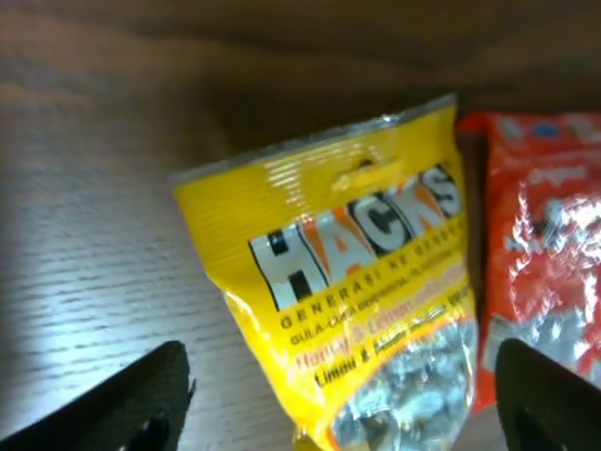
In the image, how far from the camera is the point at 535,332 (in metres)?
0.17

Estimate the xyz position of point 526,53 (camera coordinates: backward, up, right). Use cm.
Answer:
(-16.7, 7.5, 9.8)

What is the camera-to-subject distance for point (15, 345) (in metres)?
0.14

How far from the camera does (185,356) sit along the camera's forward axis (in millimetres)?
100

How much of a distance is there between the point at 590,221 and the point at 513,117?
0.06 meters

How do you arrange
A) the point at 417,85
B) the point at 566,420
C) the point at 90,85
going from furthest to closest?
the point at 417,85, the point at 90,85, the point at 566,420

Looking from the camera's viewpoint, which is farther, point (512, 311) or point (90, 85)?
point (512, 311)

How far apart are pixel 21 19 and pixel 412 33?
0.13 metres

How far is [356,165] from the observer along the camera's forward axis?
5.37 inches

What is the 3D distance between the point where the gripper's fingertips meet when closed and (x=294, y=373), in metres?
0.03

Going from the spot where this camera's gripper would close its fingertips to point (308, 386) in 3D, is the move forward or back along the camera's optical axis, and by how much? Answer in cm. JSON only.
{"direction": "forward", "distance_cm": 3.2}

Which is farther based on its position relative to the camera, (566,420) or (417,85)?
(417,85)

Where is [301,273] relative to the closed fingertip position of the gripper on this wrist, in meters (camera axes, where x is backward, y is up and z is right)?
(-0.028, 0.020, -0.008)

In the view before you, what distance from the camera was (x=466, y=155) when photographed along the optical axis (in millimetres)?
171

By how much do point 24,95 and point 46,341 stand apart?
81 millimetres

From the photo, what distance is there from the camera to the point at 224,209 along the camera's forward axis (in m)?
0.12

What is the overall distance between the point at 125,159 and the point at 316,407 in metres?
0.10

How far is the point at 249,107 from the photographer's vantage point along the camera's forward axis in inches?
5.69

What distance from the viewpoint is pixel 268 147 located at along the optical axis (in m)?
0.15

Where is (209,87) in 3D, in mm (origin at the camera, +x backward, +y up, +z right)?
(-140, 47, -30)

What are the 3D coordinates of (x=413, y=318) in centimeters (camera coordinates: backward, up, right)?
(-14.0, -3.3, 4.0)

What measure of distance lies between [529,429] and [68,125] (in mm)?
147

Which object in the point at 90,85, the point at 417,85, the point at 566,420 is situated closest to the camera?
the point at 566,420

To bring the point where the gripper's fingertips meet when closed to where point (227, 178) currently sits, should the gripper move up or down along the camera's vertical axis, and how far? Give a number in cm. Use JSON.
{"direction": "up", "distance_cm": 4.8}

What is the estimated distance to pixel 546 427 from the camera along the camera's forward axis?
2.52 inches

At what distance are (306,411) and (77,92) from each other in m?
0.12
